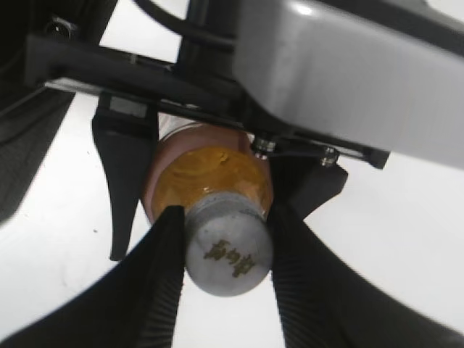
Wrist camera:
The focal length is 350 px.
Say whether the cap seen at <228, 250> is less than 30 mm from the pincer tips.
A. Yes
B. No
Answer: A.
